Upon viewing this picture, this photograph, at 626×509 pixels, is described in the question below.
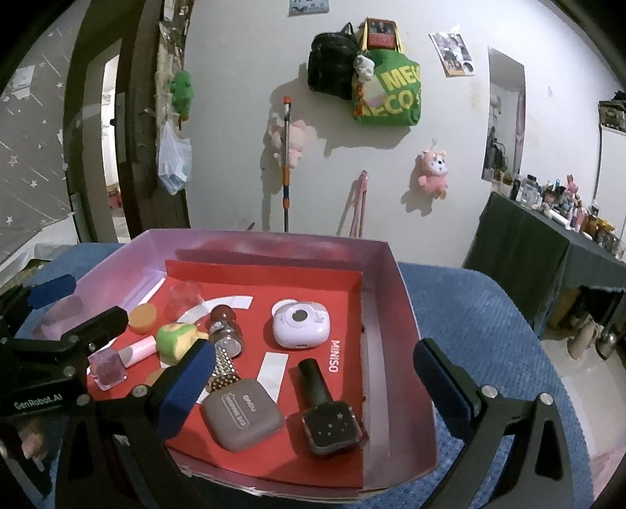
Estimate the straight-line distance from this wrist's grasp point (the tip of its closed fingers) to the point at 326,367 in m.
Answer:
0.07

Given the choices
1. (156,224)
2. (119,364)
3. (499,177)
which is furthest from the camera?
(499,177)

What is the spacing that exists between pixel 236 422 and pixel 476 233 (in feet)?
5.06

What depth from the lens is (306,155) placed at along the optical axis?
113.3 cm

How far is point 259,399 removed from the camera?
145 millimetres

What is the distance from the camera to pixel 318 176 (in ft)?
3.89

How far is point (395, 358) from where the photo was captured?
0.17m

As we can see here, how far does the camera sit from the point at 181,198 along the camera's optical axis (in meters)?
1.28

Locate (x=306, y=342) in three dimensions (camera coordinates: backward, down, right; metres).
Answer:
(-0.197, 0.060, -0.006)

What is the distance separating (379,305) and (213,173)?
1338mm

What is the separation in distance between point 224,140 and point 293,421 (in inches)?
53.80

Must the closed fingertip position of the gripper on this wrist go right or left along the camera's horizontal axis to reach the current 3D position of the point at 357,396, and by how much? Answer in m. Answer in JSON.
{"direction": "right", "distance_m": 0.033}

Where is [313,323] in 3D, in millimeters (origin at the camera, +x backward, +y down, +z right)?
(-200, 44, 0)

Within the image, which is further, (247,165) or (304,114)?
(247,165)

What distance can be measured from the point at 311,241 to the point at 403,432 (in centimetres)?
20.1

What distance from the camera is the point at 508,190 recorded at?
962 mm

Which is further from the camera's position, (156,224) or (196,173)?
(196,173)

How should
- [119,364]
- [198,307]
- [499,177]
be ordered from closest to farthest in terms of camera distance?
[119,364]
[198,307]
[499,177]

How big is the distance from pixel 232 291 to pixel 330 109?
43.69 inches

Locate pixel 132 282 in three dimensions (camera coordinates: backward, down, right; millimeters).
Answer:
(-250, 15, -239)

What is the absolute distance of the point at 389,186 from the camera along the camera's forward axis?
116.2 cm

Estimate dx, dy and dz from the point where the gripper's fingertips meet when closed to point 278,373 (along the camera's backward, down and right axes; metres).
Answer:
(-0.055, 0.047, -0.030)

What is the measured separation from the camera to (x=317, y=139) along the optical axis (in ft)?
3.55

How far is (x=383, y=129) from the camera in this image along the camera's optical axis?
101.0 centimetres

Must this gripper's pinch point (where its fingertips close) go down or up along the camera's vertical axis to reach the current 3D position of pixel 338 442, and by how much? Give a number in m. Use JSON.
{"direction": "down", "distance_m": 0.066}

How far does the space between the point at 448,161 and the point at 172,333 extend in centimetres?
136.2
